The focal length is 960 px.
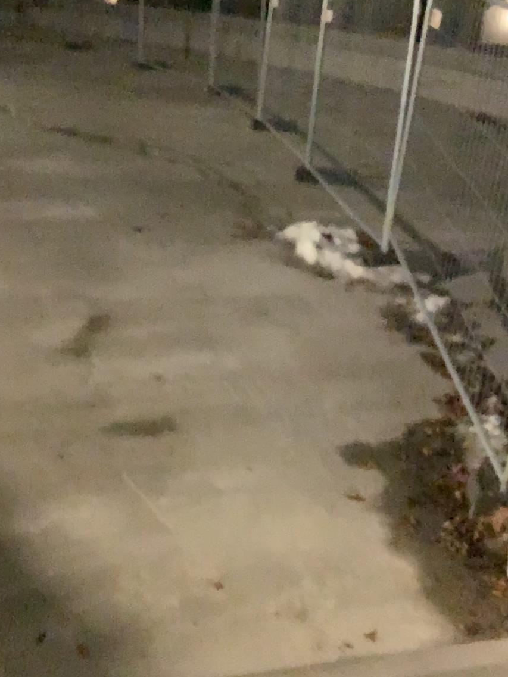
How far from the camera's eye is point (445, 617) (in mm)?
3560

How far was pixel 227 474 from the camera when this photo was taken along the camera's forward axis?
4421 millimetres

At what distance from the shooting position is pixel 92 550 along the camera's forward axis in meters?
3.78

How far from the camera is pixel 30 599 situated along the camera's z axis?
345 cm

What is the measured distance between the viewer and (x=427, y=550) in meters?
3.98

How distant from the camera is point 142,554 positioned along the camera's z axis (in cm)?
379

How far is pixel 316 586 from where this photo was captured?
12.1 ft
